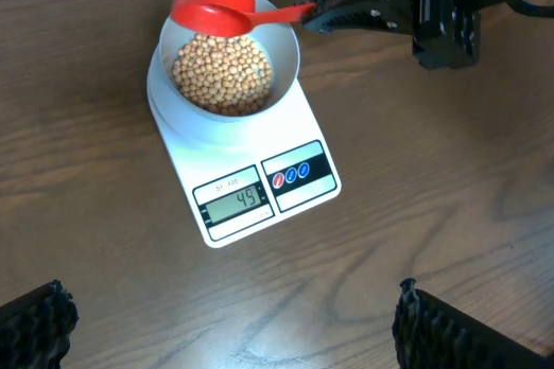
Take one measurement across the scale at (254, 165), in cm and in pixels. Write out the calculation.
Actual span ~ 15.1 cm
Edges: (170, 155), (306, 100)
Span in the image = sqrt((306 - 170)**2 + (155 - 100)**2) = 147 px
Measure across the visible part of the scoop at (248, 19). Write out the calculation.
Actual span ~ 9.6 cm
Edges: (173, 19), (298, 20)
Span in the image = sqrt((298 - 173)**2 + (20 - 19)**2) = 125 px
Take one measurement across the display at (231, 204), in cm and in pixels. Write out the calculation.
Actual span ~ 5.1 cm
Edges: (209, 214), (257, 194)
Span in the image = sqrt((257 - 209)**2 + (214 - 194)**2) = 52 px
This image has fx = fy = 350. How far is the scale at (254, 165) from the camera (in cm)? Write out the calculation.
Distance = focal length * actual span / span in the image = 350 * 15.1 / 147 = 36.0 cm
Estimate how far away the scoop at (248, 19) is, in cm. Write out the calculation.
Distance = focal length * actual span / span in the image = 350 * 9.6 / 125 = 26.9 cm
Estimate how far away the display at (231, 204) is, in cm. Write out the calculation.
Distance = focal length * actual span / span in the image = 350 * 5.1 / 52 = 34.3 cm
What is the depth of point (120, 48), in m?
0.363
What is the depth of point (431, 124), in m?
0.404
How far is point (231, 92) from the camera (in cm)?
31.9
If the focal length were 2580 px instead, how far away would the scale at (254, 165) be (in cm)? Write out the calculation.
Distance = focal length * actual span / span in the image = 2580 * 15.1 / 147 = 265.0 cm
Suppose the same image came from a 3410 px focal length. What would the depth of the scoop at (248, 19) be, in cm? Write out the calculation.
Distance = focal length * actual span / span in the image = 3410 * 9.6 / 125 = 261.9 cm
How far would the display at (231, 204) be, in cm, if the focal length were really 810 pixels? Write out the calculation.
Distance = focal length * actual span / span in the image = 810 * 5.1 / 52 = 79.4 cm
